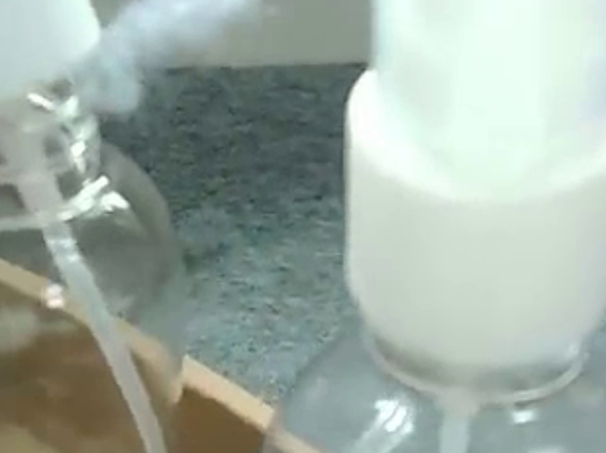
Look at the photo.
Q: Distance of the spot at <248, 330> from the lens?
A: Estimated at 23.5 centimeters.
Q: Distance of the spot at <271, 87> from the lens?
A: Estimated at 35.7 centimeters.
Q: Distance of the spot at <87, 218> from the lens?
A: Estimated at 9.7 centimeters.
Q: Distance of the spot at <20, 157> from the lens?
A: Estimated at 9.0 centimeters.
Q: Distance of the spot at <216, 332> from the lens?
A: Estimated at 23.4 centimeters.
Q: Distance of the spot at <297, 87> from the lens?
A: Estimated at 36.0 centimeters.
